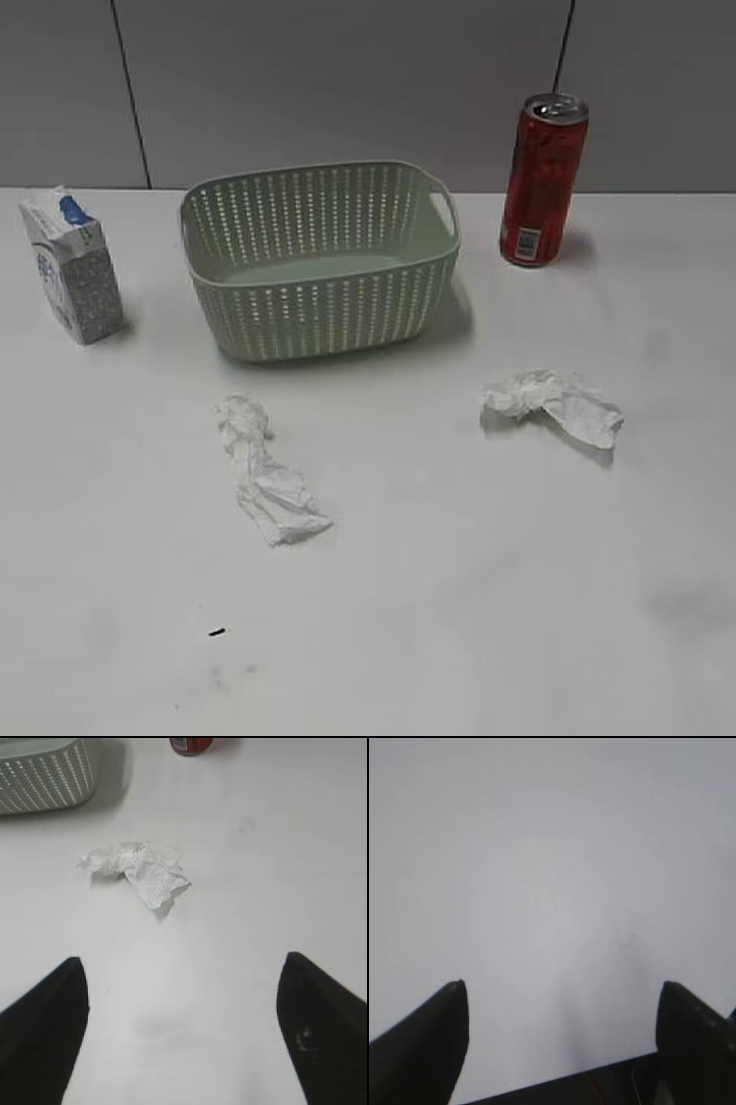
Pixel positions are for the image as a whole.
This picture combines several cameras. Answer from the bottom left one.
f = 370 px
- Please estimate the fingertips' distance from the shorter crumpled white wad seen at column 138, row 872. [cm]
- 26.3 cm away.
